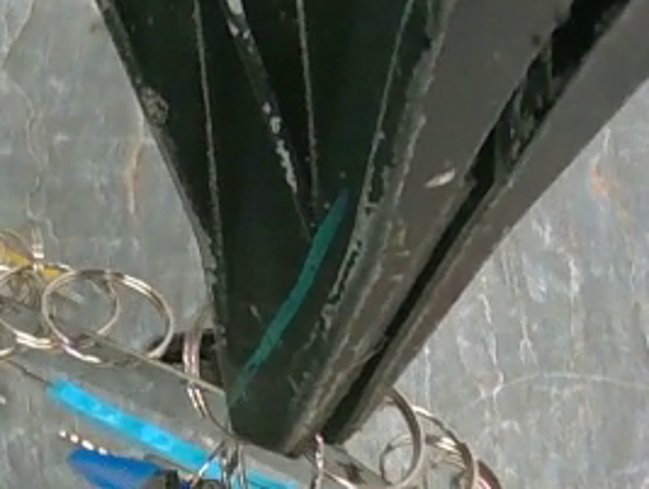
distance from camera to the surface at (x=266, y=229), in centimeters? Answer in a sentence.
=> From where the picture was taken, the surface at (x=266, y=229) is about 11.6 cm away.
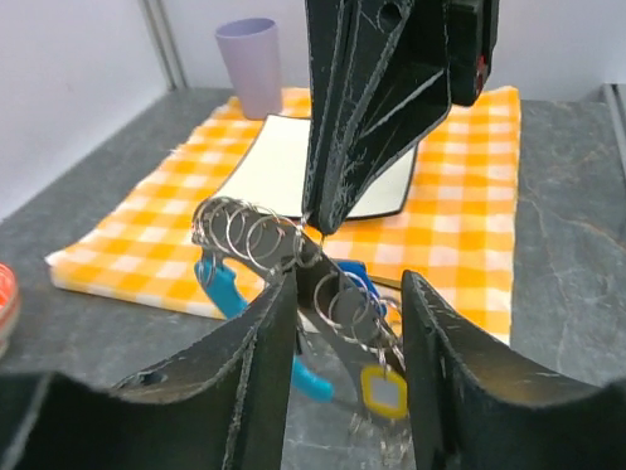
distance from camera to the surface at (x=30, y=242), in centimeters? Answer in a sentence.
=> From where the picture was taken, the surface at (x=30, y=242) is about 58.0 cm away.
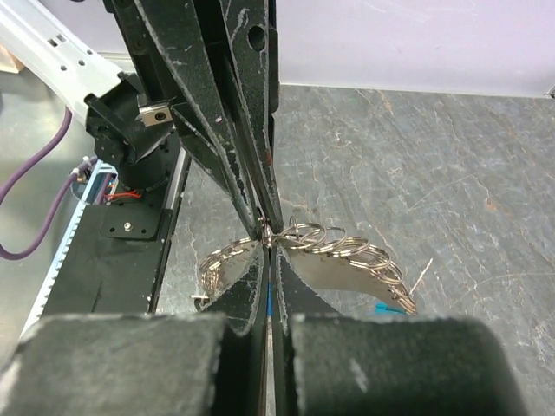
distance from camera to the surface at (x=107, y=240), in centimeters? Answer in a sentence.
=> From where the picture was taken, the surface at (x=107, y=240) is about 42.1 cm away.
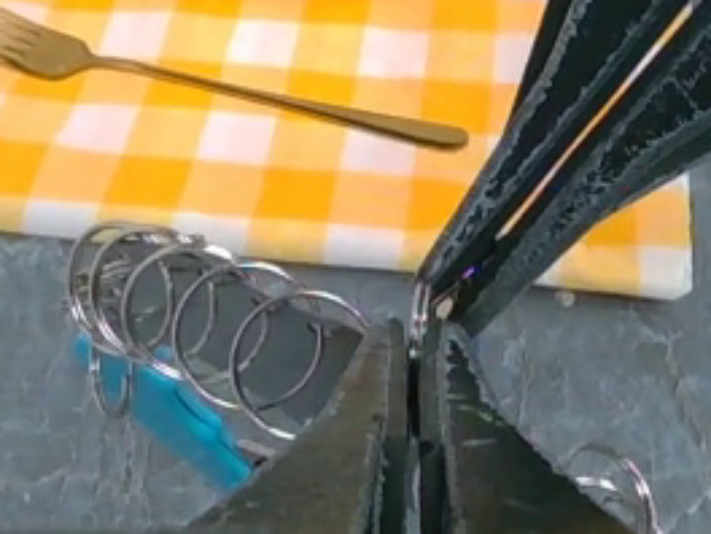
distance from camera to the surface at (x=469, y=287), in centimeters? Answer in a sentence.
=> From where the picture was taken, the surface at (x=469, y=287) is about 15.0 cm away.
